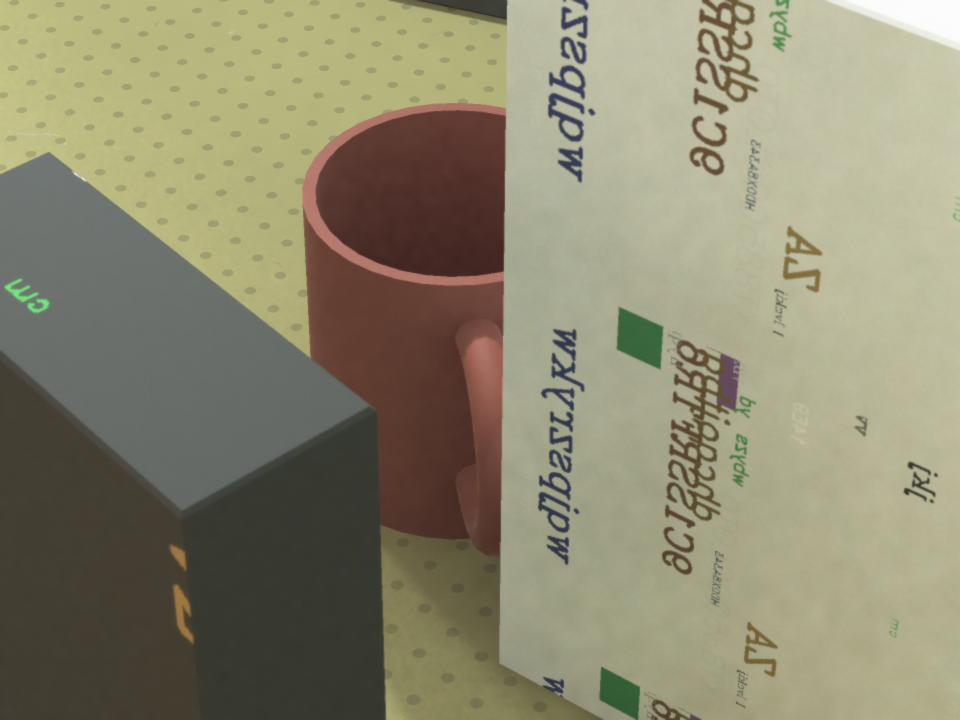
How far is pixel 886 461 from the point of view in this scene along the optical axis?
46.5 cm

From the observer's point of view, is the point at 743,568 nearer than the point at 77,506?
No

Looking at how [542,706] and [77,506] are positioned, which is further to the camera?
[542,706]

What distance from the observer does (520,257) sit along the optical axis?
495 mm

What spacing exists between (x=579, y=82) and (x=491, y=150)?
15.0cm

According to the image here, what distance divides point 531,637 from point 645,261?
117 mm

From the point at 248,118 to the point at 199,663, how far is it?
1.217 feet

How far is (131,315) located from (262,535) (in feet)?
0.141

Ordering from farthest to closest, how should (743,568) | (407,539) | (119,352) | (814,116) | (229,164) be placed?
(229,164) > (407,539) > (743,568) > (814,116) > (119,352)

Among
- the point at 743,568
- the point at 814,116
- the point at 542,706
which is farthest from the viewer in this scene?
the point at 542,706

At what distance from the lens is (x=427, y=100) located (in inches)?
29.11

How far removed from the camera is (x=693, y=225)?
18.20 inches

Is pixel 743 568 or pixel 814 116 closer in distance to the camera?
pixel 814 116

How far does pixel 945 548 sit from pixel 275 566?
0.471 ft

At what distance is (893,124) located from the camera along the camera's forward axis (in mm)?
422

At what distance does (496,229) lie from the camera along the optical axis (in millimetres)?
624

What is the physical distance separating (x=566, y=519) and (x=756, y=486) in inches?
2.13

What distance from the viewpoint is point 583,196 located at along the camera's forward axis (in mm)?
476

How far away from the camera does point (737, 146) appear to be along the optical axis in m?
0.446

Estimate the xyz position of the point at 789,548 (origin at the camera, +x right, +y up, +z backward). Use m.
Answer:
(0.059, -0.036, -0.493)

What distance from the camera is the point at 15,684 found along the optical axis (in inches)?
17.59

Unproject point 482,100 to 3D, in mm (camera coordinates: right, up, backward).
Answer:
(1, 74, -740)

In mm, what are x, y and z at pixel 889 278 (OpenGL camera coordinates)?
(70, 14, -441)
